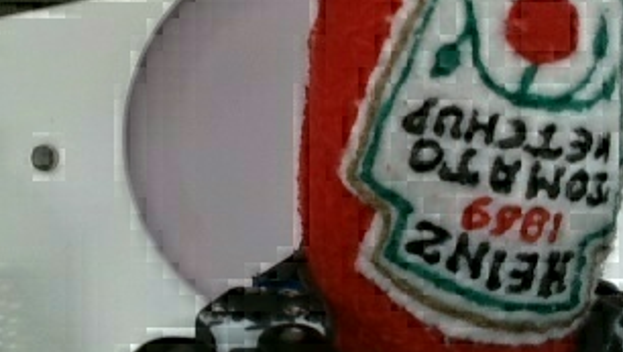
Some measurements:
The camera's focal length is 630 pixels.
Quick one: depth of the spot at (222, 218)?
404 mm

which of the spot at (440, 123) and the spot at (233, 212) does the camera see from farther away
The spot at (233, 212)

What's the as-the-crow-flies distance from the ketchup label at (499, 125) to the spot at (383, 35)?
26 mm

Distance from the spot at (601, 84) to the spot at (233, 212)?
312 mm

Please report the distance between the lens and the ketchup label at (499, 125).
111 mm

Range to the spot at (601, 84)?
112 mm

Depth estimate for the spot at (595, 141), please.
115 mm

Could you work out the distance between the spot at (595, 141) and the spot at (440, 123)?
29 mm

